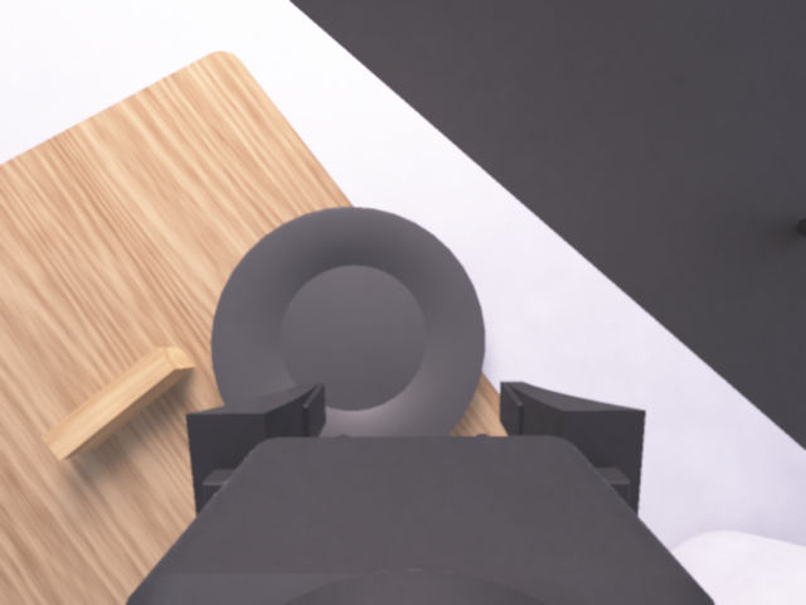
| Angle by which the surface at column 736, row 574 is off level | 77 degrees |
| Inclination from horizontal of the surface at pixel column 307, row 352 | 0 degrees |
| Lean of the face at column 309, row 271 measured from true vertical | 65 degrees |
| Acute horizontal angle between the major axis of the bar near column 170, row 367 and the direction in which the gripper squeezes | 41 degrees |
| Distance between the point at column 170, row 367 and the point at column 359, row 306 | 11.0 cm |
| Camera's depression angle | 80 degrees |
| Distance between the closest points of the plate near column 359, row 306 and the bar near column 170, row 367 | 1.6 cm |
